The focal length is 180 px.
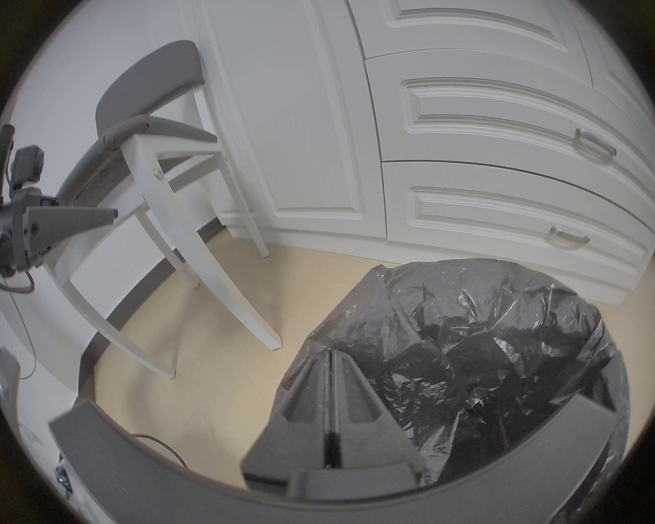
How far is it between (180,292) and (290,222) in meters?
0.568

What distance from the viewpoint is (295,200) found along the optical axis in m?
0.471

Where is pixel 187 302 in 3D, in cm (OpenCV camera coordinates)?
(-52.5, 14.9, 54.7)

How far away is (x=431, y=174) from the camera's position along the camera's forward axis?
267mm

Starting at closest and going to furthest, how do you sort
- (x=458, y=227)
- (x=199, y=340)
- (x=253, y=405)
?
(x=253, y=405)
(x=458, y=227)
(x=199, y=340)

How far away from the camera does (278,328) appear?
1.298 ft

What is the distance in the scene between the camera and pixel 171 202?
0.154 meters

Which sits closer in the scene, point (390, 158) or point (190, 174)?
point (390, 158)

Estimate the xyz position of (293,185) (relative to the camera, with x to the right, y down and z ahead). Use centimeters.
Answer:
(-8.8, -20.2, 43.8)

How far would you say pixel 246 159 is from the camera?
445mm

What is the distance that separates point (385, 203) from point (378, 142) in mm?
125

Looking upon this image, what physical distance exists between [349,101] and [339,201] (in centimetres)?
21.5

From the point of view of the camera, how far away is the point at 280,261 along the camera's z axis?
23.46 inches

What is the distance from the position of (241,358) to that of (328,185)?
1.460 ft

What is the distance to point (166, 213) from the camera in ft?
0.501

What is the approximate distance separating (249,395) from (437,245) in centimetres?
50.1

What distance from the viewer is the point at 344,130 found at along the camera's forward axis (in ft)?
0.938

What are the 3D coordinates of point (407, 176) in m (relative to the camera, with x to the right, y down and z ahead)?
(0.148, -0.159, 0.291)

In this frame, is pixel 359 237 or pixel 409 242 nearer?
pixel 409 242

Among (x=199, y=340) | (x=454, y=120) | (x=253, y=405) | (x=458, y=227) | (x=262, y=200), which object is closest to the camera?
(x=454, y=120)

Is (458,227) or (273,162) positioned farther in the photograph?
(273,162)

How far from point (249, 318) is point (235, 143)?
482 millimetres

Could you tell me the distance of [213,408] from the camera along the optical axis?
0.261 m
